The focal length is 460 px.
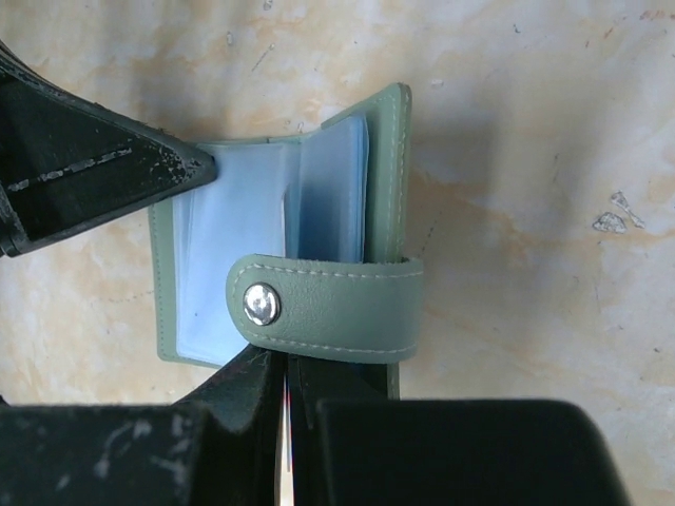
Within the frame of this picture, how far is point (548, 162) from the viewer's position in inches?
5.70

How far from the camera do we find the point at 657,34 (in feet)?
0.43

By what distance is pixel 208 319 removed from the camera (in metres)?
0.20

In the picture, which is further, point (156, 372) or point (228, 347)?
point (156, 372)

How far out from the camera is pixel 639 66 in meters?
0.13

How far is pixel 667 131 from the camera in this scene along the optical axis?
0.13m

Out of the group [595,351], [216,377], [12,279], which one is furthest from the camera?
[12,279]

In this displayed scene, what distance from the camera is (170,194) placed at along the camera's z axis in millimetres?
191

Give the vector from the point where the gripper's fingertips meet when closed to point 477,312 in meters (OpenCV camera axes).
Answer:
(0.062, -0.001, 0.010)

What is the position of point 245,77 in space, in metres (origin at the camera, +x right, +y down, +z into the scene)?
(-0.041, -0.078, 0.200)

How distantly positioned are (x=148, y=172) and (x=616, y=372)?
181mm

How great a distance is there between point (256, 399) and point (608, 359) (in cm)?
11.3

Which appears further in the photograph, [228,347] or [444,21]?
[228,347]

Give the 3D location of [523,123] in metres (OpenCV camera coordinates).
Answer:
(0.058, -0.041, 0.147)

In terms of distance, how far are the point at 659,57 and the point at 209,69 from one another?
0.17 metres

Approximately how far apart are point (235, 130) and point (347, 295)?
0.451ft

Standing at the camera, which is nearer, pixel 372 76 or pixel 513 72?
pixel 513 72

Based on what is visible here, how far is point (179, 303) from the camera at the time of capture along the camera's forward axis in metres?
0.21

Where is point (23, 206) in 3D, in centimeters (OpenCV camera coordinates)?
(-11.8, -1.8, 16.2)

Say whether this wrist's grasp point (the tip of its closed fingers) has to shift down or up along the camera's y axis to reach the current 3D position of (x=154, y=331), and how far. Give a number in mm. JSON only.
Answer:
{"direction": "down", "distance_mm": 22}

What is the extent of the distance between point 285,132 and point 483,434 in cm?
17.4

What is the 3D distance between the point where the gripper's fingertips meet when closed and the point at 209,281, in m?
0.07

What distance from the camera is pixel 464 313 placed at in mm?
160

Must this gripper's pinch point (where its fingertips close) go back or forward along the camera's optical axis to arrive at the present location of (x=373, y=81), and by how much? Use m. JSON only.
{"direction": "forward", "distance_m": 0.023}

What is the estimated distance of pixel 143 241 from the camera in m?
0.24

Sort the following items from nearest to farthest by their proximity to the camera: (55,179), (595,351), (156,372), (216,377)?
(216,377) → (595,351) → (55,179) → (156,372)

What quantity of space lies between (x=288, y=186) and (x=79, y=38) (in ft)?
0.63
